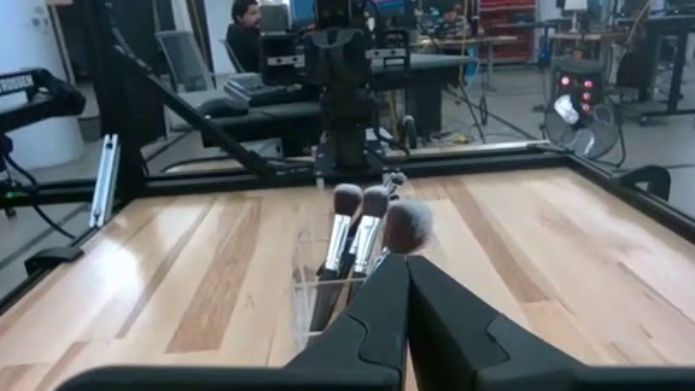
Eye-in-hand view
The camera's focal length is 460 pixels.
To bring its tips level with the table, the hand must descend 19.3 cm.
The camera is 25.1 cm above the table.
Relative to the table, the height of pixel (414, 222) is 13.3 cm.
